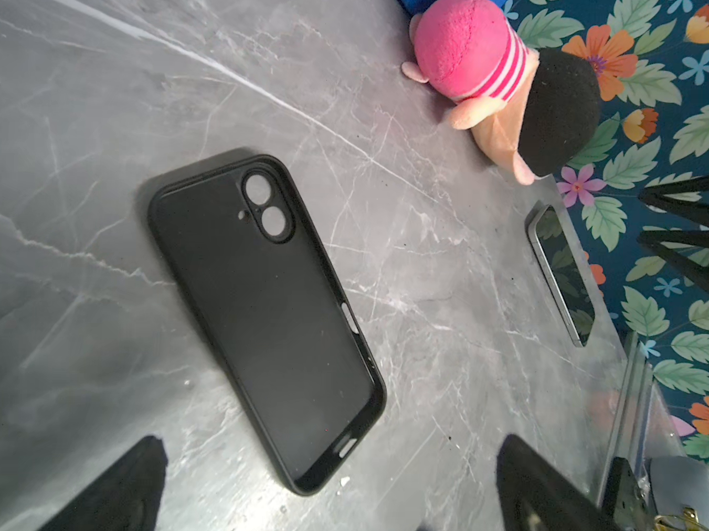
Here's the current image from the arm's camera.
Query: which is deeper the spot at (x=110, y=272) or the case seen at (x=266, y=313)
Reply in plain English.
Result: My answer is the case seen at (x=266, y=313).
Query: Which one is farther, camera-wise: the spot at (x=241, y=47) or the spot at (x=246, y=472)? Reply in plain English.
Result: The spot at (x=241, y=47) is further away.
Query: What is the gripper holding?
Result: Nothing
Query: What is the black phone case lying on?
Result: The phone case is lying on a grey marbled surface.
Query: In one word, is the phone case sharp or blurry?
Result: Sharp
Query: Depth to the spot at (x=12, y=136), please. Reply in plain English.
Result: 12.3 cm, roughly.
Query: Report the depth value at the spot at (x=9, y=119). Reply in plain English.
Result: Estimated at 12.4 cm.
